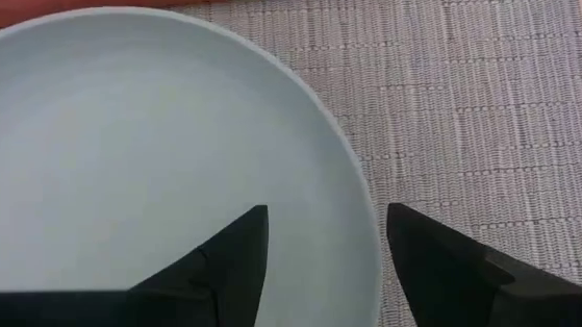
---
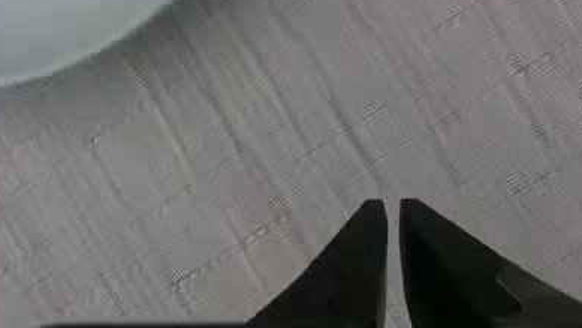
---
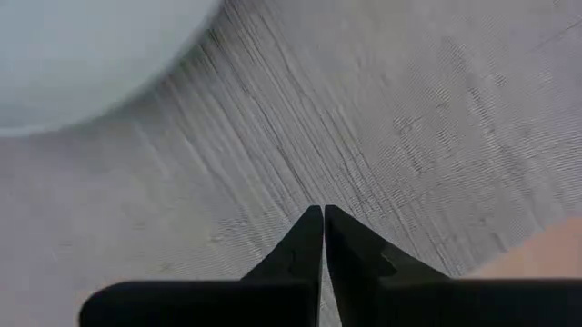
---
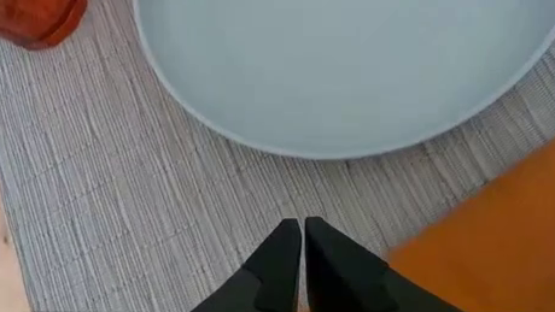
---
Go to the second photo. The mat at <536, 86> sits 14 centimetres from the camera.
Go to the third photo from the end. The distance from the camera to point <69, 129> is 17 centimetres.
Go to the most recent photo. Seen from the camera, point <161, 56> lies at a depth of 19 centimetres.
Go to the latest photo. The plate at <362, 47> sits 19 centimetres from the camera.
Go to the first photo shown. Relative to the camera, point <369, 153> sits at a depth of 15 centimetres.
